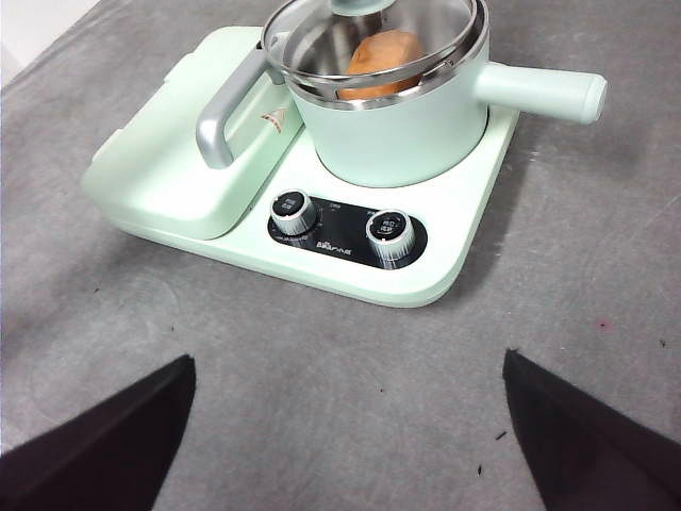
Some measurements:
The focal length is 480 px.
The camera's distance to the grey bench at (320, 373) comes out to 371 millimetres.
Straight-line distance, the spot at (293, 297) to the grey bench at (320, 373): 76 millimetres.
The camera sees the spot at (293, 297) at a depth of 417 millimetres.
